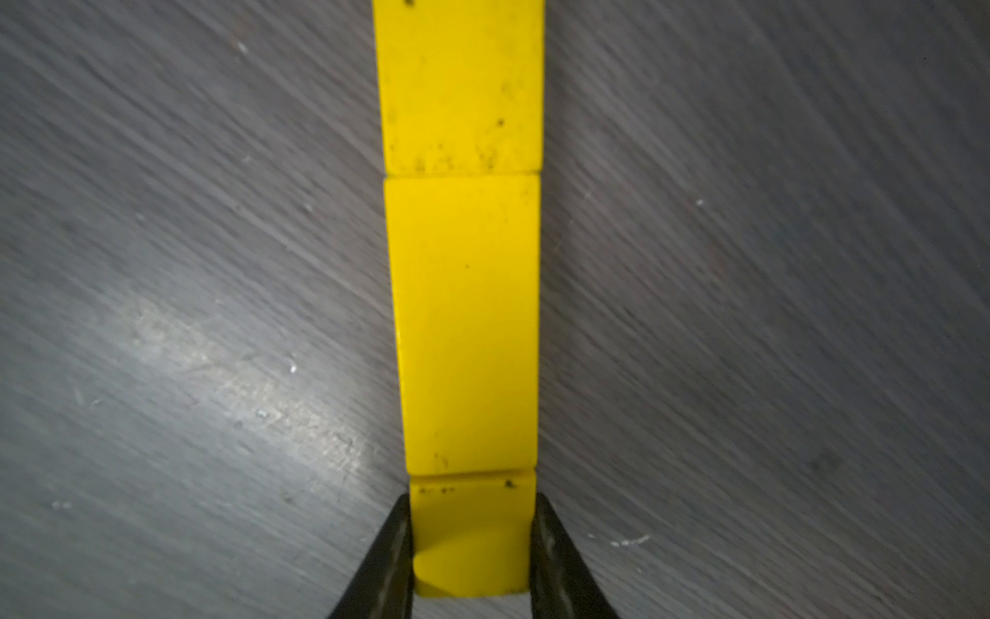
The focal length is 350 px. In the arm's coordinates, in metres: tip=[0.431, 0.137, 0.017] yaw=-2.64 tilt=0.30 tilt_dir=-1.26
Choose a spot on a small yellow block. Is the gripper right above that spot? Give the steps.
Small yellow block: pixel (472, 512)
Going straight down, the gripper lands at: (482, 509)
Error right in the picture ≈ -0.003 m
Error up in the picture ≈ 0.010 m
Picture right, in the arm's axes = (cos(yaw), sin(yaw)) = (cos(-2.64), sin(-2.64)) = (-0.877, -0.481)
Picture up, in the arm's axes = (-sin(yaw), cos(yaw)) = (0.481, -0.877)
Move = error right × picture right + error up × picture up = -0.003 × (-0.877, -0.481) + 0.010 × (0.481, -0.877) = (0.007, -0.007) m
Target = tip + move = (0.431, 0.137) + (0.007, -0.007) = (0.438, 0.130) m
Length of the move = √(0.007² + (-0.007)²) = 0.010 m
Lined up (within 0.02 m)? 0.010 < 0.02, so yes
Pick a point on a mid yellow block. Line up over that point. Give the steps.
Mid yellow block: pixel (459, 50)
Going straight down, the gripper lands at: (482, 509)
Error right in the picture ≈ -0.006 m
Error up in the picture ≈ 0.098 m
Picture right, in the arm's axes = (cos(yaw), sin(yaw)) = (cos(-2.64), sin(-2.64)) = (-0.877, -0.481)
Picture up, in the arm's axes = (-sin(yaw), cos(yaw)) = (0.481, -0.877)
Move = error right × picture right + error up × picture up = -0.006 × (-0.877, -0.481) + 0.098 × (0.481, -0.877) = (0.052, -0.083) m
Target = tip + move = (0.431, 0.137) + (0.052, -0.083) = (0.483, 0.054) m
Length of the move = √(0.052² + (-0.083)²) = 0.098 m
Lined up before the move (within 0.02 m)? 0.098 ≥ 0.02, so no
